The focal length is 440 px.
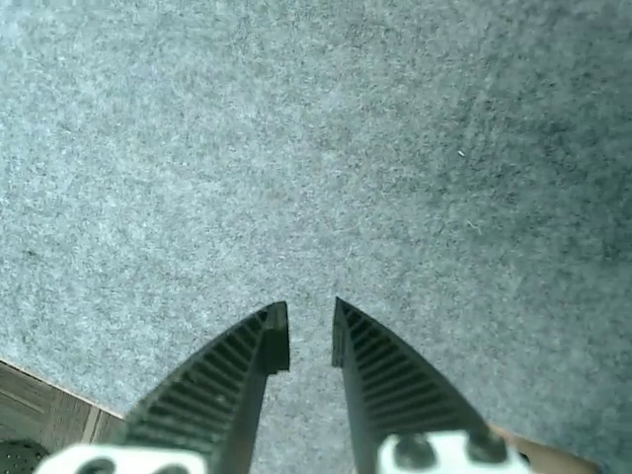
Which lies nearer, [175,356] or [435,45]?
[435,45]

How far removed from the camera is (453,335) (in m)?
0.234

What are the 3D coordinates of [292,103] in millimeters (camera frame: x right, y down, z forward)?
(-11, -71, 236)

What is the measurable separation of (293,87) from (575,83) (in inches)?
5.35

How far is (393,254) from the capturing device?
9.31 inches

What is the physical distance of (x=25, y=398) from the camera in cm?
110.0

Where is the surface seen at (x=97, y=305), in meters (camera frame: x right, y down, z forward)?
(-0.133, 0.041, 0.275)

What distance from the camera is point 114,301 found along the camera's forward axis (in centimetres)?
27.2

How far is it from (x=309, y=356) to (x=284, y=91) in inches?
5.77

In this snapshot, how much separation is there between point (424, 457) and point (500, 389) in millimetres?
180

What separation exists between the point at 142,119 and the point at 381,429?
0.745ft

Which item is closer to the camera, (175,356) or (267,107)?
(267,107)

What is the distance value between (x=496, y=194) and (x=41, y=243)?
26.5 cm

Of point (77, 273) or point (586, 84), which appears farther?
point (77, 273)

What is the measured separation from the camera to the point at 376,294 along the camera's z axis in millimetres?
241

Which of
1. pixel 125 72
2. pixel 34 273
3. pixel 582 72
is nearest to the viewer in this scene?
pixel 582 72

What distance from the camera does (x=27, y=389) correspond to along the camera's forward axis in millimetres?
1095

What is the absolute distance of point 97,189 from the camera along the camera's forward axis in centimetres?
26.5

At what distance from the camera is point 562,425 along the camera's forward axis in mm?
226

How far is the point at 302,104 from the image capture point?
235mm

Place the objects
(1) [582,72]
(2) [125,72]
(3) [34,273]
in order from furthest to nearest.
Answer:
(3) [34,273], (2) [125,72], (1) [582,72]

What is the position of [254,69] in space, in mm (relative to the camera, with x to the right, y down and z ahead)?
(-32, -90, 238)

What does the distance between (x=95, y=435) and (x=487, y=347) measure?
1.114 metres
